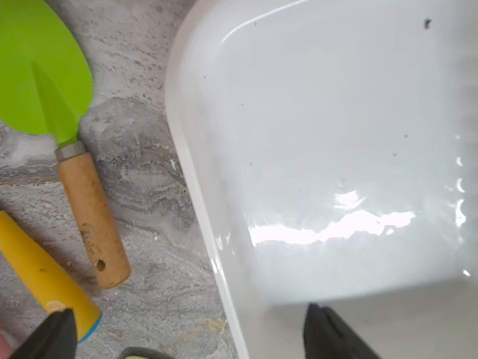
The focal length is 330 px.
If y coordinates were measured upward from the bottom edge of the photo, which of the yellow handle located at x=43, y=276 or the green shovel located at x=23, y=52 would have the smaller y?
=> the yellow handle
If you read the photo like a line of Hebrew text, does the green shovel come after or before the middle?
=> after
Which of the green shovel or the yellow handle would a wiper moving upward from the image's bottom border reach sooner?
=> the yellow handle
